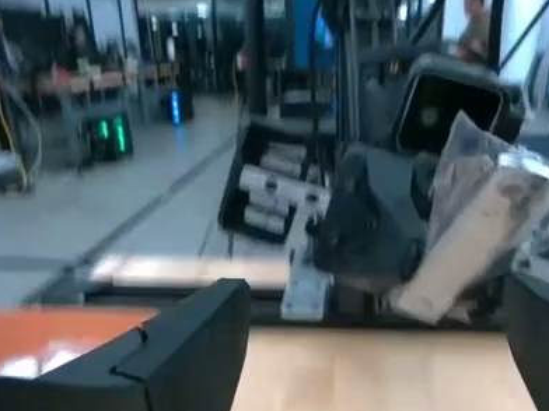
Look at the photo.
Q1. How far does point column 21, row 104 lie from the point of view of this shot, in feet? No need to be exact.
A1. About 14 ft

Q2. Which is closer: point column 3, row 55, point column 46, row 266?
A2. Point column 46, row 266

Q3. What's the as-the-crow-flies distance from point column 2, row 239 to point column 21, row 104, in feet? No need to be exact.
A3. About 6 ft

